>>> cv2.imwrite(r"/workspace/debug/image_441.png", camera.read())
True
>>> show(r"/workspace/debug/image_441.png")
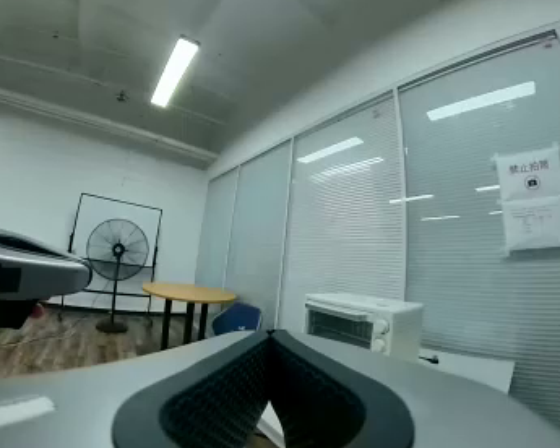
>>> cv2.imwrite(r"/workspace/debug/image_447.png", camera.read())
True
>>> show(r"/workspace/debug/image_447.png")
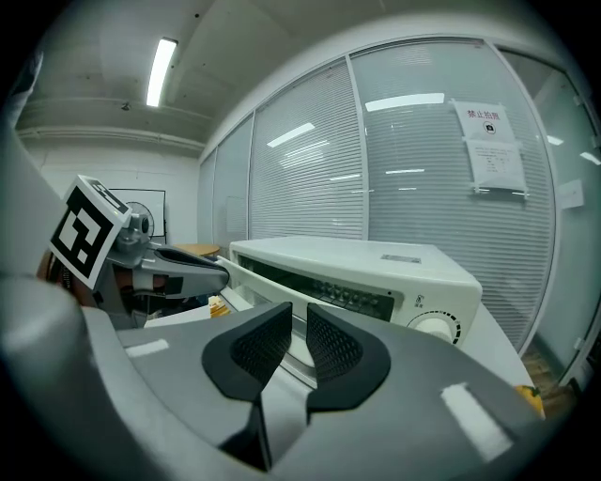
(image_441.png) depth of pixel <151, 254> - 3.4 metres
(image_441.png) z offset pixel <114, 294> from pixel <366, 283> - 1.2 metres
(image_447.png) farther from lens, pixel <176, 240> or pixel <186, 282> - pixel <176, 240>
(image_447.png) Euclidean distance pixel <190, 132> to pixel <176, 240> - 2.5 metres
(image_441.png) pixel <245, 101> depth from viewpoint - 3.5 metres
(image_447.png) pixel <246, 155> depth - 1.4 metres
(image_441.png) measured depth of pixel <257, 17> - 2.1 metres
